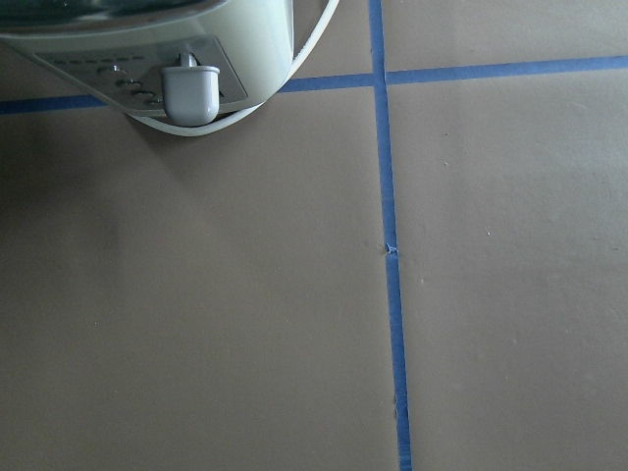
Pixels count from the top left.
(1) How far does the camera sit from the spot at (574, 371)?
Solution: Roughly 35.6 centimeters from the viewpoint.
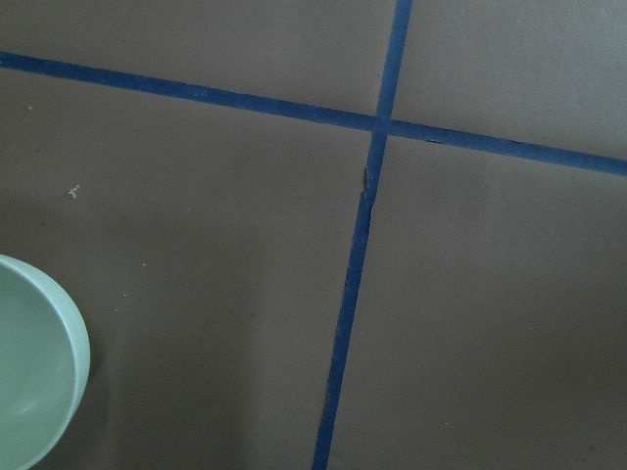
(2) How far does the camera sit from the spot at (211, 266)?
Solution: Roughly 30.1 centimeters from the viewpoint.
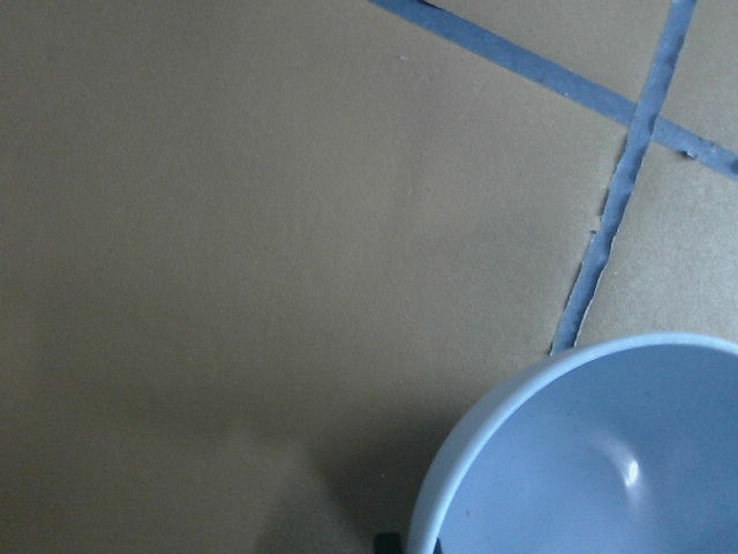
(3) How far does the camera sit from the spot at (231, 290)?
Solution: Roughly 18.5 centimeters from the viewpoint.
